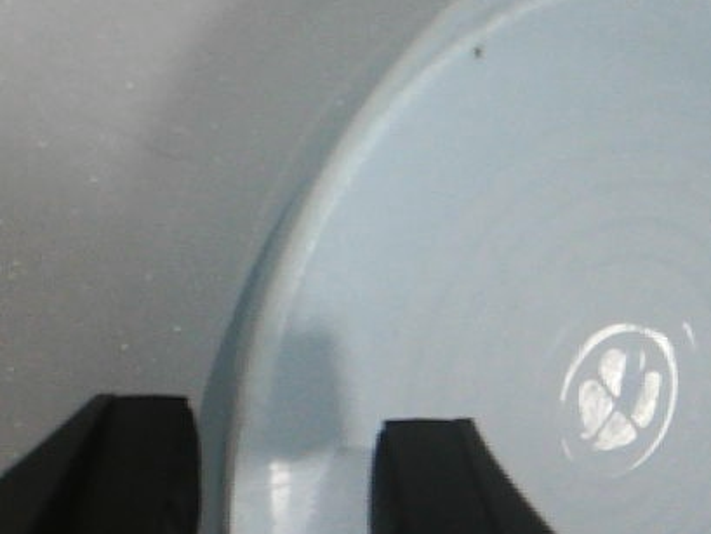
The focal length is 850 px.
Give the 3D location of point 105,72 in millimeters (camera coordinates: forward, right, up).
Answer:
(111, -33, 26)

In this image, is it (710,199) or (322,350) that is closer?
(322,350)

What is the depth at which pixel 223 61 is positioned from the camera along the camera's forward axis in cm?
11.9

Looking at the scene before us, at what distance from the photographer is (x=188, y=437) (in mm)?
104

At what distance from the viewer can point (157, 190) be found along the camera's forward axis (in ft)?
0.38

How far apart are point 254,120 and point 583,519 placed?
101mm

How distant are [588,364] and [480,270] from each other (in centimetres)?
3.2

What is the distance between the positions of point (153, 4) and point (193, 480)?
0.06 m

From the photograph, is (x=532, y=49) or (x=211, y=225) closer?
(x=211, y=225)

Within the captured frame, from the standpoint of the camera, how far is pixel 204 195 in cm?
12.0

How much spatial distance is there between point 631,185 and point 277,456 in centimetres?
8.3

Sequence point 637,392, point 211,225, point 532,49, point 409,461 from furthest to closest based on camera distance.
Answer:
point 637,392 → point 532,49 → point 211,225 → point 409,461

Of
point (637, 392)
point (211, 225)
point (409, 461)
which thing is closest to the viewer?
point (409, 461)

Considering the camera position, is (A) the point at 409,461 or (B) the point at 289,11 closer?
(A) the point at 409,461

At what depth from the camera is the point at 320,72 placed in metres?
0.13

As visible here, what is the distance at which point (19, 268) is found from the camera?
0.11 m

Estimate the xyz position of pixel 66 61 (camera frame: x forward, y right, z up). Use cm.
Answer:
(10.8, -3.7, 2.6)

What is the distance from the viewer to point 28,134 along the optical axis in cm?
10.7

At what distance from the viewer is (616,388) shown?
16.7 centimetres

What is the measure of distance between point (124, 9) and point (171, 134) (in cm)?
1.7

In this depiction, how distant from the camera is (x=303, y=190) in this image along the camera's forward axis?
129 mm

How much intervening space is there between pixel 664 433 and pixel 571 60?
0.255 feet

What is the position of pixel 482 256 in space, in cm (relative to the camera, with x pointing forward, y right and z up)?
(14.7, 2.1, 0.2)
